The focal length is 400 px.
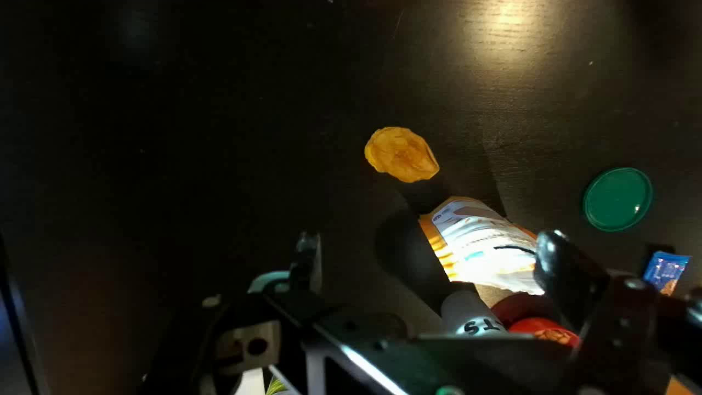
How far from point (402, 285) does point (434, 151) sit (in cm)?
19.0

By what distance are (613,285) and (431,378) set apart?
7.7cm

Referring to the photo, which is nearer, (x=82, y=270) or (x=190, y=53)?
(x=190, y=53)

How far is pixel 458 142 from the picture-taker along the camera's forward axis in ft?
1.62

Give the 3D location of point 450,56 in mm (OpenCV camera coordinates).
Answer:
(111, -164, 459)

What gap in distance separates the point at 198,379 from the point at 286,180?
42.4 cm

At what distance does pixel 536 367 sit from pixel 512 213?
0.47m

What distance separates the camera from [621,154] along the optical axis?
1.665ft

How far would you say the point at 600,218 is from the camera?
53.7 centimetres

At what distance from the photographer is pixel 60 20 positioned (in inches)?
16.80

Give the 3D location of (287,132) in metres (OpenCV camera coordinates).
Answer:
(-0.079, -0.081, 0.479)

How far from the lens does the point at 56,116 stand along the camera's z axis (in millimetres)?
458

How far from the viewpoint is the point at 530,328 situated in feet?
1.79

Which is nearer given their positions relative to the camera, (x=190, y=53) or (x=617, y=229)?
(x=190, y=53)

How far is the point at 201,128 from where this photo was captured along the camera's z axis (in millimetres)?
472

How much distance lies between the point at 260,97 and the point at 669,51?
48.0 centimetres

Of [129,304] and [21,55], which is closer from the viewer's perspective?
[21,55]

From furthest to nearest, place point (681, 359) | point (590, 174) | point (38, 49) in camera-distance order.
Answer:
point (590, 174), point (38, 49), point (681, 359)

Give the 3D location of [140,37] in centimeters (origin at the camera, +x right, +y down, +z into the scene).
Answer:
(-23.1, -17.6, 43.6)

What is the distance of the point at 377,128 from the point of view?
482 millimetres

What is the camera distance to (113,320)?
1.794ft

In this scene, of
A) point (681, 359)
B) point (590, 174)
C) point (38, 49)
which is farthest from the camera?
point (590, 174)

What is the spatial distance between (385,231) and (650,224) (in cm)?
35.9
